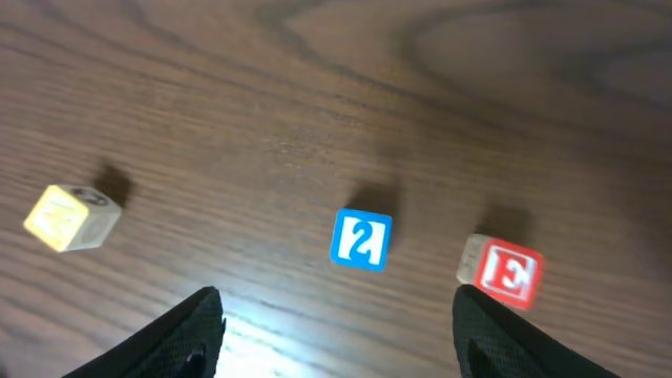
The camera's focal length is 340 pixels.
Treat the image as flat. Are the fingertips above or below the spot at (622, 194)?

below

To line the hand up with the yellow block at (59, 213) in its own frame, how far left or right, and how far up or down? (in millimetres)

left by 159 mm; down by 24 mm

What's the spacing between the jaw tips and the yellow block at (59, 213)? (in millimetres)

approximately 188 mm

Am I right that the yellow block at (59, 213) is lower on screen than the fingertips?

no

